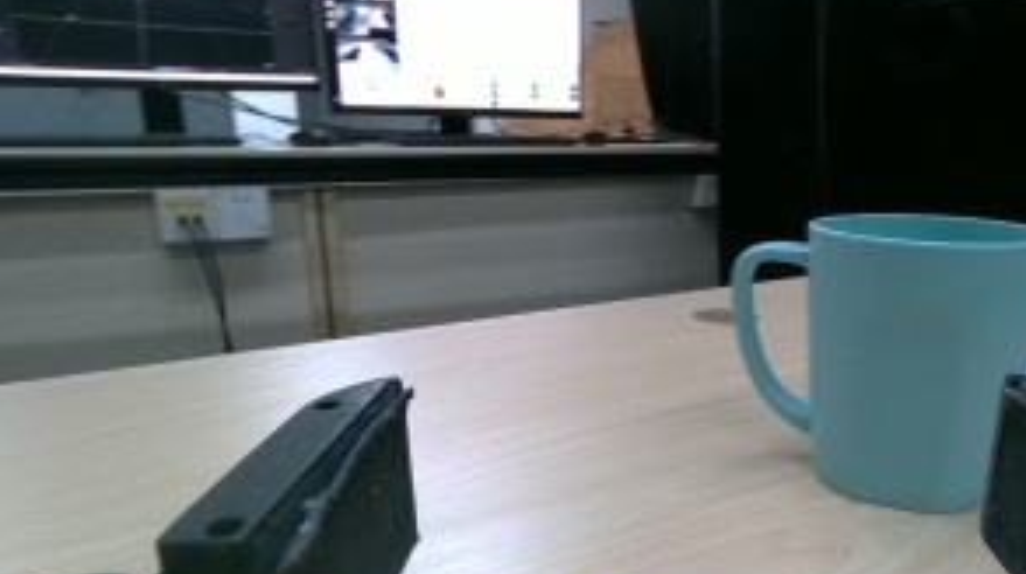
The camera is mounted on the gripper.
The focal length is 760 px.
Suppose a toy car drives from the mug at pixel (929, 285) straight to the photo's left side. Does it have to cross the middle of the photo?
=> Yes.
Which side of the frame, right or left, holds the mug at pixel (929, 285)?
=> Right.
